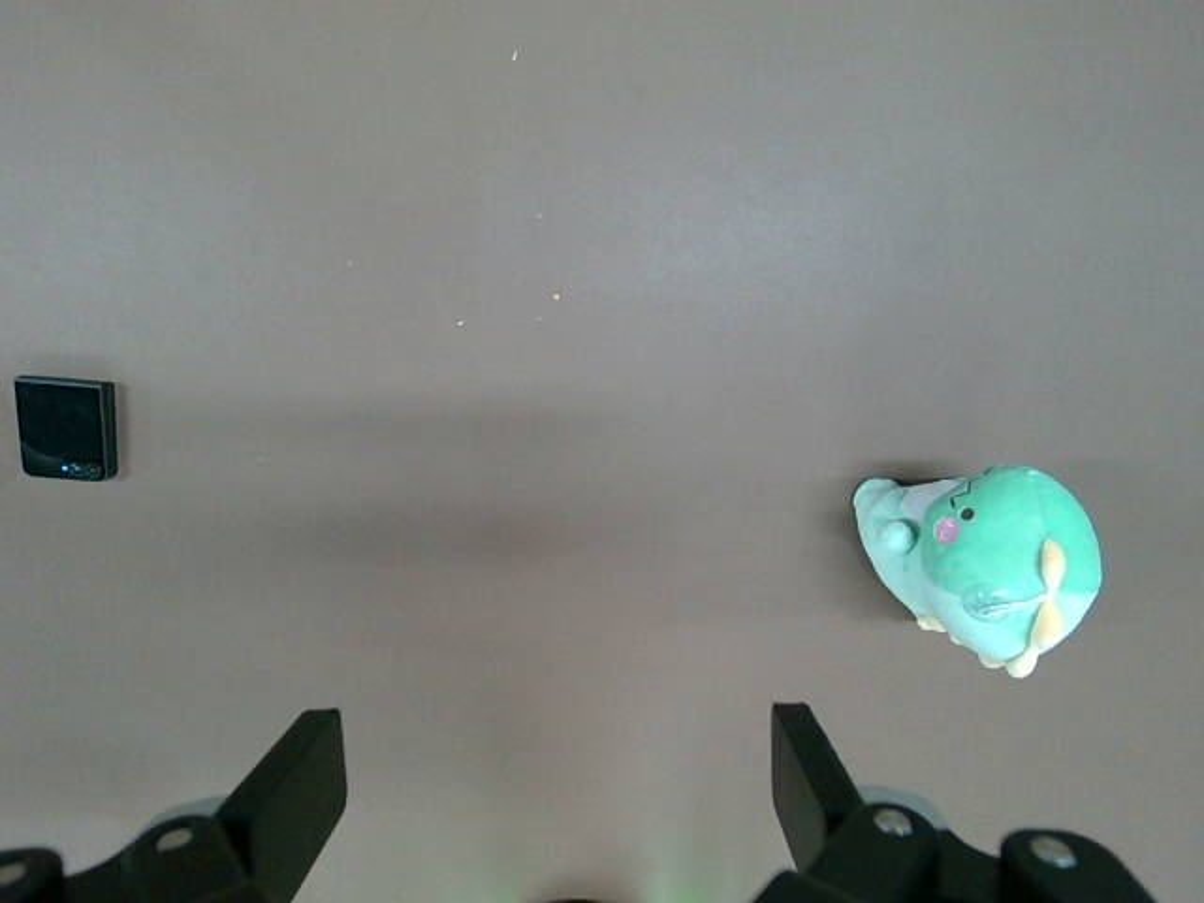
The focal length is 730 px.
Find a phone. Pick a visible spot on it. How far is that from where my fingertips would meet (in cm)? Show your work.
Where the fingertips would meet: at (558, 719), depth ≈ 16.4 cm
Phone: at (64, 414), depth ≈ 58.9 cm
Forward = object depth − fingertip depth = 58.9 − 16.4 = 42.5 cm
Right of the fingertips ≈ -43.2 cm
Down from the fingertips ≈ -9.2 cm
Straight-line distance = √(forward² + right² + down²) = √(42.5² + (-43.2)² + (-9.2)²) = 61.3 cm
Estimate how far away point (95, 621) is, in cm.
64.5
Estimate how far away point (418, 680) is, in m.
0.647
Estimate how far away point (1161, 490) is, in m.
0.597
